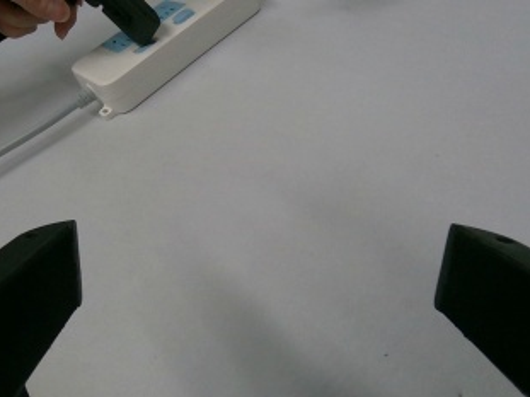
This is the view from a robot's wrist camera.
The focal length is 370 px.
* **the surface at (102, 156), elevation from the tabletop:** 0.0 cm
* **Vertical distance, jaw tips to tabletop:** 6.0 cm
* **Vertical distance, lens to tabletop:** 15.0 cm
